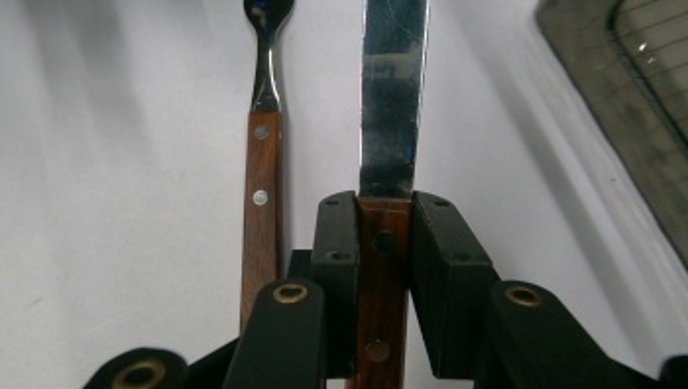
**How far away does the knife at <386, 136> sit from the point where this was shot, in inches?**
3.5 inches

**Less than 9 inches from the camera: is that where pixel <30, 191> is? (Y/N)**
Y

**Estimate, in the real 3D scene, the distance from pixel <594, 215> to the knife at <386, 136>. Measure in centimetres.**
11.1 centimetres

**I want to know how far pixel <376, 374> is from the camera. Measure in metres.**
0.088 metres

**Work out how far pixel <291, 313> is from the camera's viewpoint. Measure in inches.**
2.5 inches

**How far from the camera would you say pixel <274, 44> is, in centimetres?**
18.9 centimetres

